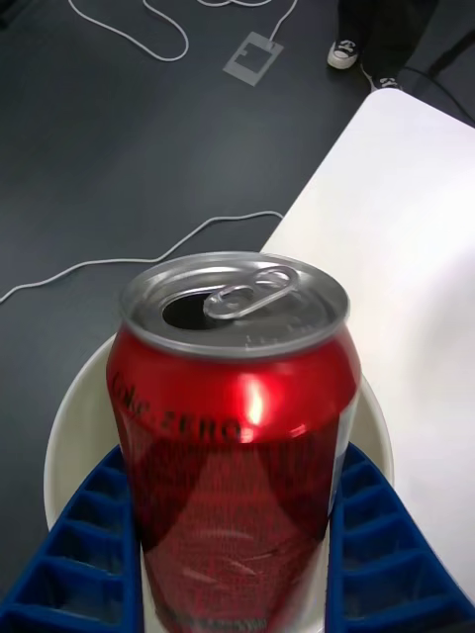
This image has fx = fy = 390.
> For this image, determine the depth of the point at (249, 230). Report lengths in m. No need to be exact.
The depth is 1.40 m.
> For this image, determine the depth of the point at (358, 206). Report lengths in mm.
Around 547 mm.
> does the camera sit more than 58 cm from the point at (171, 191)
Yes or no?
yes
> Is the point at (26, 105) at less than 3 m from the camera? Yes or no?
yes
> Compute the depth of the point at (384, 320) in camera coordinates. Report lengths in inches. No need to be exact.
It's roughly 20 in from the lens.
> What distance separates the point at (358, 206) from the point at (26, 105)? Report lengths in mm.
Approximately 1598 mm.
